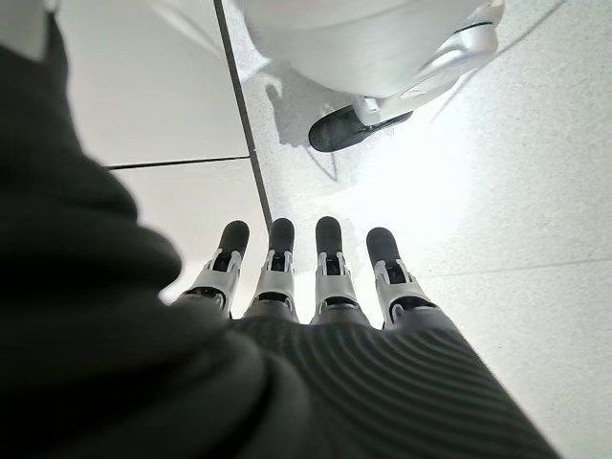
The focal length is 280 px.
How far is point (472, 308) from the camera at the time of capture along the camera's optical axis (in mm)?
527

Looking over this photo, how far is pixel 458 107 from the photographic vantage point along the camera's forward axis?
1.496ft

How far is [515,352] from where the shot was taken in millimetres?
523

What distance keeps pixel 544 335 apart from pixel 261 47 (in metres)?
0.724

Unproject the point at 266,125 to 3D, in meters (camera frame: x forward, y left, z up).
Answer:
(0.543, 0.029, 0.202)

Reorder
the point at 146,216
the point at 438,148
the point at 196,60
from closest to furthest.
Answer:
1. the point at 146,216
2. the point at 196,60
3. the point at 438,148

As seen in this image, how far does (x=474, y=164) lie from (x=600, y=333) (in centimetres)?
36.8

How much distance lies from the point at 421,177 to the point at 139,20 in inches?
18.01

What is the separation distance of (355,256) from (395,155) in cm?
20.2

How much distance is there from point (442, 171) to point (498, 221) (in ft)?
0.414

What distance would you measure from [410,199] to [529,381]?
41.6 centimetres

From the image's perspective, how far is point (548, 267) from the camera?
0.474 m

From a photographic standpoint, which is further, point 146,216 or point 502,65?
point 502,65

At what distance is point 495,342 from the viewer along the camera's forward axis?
1.737ft

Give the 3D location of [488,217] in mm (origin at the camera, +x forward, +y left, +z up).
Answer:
(483, -352, 24)

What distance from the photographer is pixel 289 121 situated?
0.532m

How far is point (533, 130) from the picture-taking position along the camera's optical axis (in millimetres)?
435

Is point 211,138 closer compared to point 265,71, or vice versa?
point 211,138

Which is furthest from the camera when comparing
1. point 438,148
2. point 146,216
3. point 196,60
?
point 438,148

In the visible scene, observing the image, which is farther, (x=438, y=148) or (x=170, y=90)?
(x=438, y=148)

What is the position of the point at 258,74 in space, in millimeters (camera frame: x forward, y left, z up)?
(523, 42, 289)

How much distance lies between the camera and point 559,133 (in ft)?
1.394

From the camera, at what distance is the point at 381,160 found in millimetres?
508
